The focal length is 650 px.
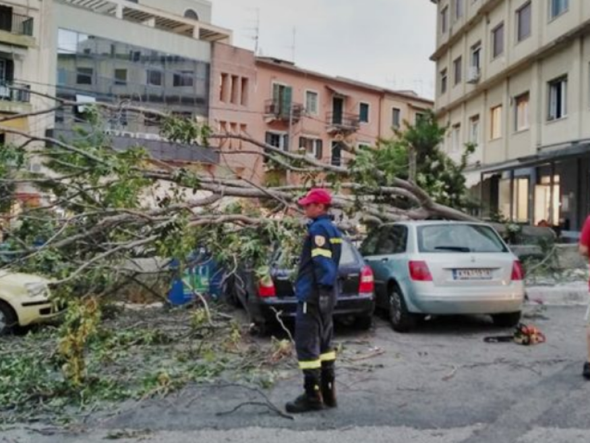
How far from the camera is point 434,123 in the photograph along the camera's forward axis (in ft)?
65.2

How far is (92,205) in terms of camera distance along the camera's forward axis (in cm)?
915

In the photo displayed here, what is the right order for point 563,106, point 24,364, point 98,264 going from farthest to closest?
point 563,106
point 98,264
point 24,364

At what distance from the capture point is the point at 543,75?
23324 millimetres

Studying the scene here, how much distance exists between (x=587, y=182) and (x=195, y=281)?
15606 mm

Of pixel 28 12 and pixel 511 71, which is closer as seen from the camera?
pixel 511 71

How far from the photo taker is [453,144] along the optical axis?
113 feet

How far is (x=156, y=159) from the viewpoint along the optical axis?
988cm

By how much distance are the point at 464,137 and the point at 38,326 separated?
2615 cm

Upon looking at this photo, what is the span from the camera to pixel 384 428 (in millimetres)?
4914

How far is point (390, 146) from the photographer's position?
19.9 meters

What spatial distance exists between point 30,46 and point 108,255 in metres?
26.5

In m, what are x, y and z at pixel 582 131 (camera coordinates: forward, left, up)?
(20.42, -9.10, 2.85)

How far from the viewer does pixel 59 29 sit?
32092mm

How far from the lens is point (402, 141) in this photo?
1968 centimetres

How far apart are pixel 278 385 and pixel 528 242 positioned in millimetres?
9130

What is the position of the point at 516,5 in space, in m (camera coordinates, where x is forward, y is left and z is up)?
(25.64, -8.81, 8.56)

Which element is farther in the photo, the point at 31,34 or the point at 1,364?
the point at 31,34

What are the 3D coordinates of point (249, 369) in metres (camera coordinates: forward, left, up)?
(6.63, 0.47, -1.51)

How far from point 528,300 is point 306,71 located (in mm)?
37516

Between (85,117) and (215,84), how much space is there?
3020 centimetres

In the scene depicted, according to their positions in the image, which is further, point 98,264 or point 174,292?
point 174,292

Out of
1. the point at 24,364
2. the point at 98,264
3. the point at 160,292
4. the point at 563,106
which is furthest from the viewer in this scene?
the point at 563,106
